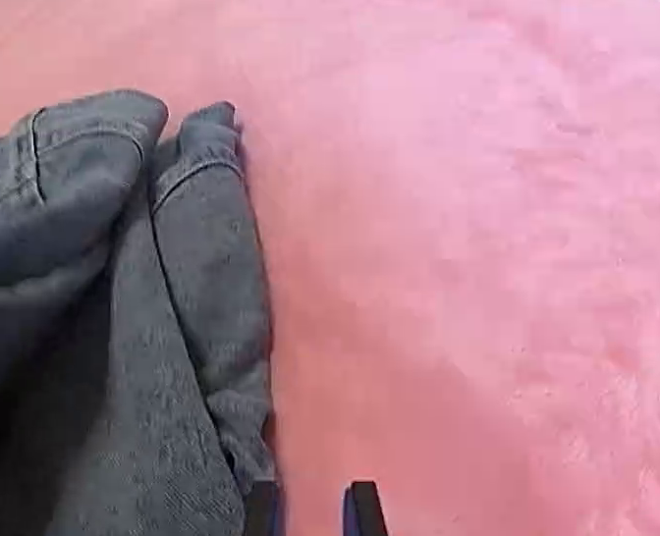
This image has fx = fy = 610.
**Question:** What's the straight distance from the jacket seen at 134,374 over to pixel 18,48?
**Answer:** approx. 50.2 centimeters

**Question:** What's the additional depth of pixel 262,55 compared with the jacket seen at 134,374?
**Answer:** approx. 15.5 centimeters

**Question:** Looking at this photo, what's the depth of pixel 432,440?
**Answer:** approx. 14.9 centimeters

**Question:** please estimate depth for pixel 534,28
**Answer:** approx. 28.6 centimeters

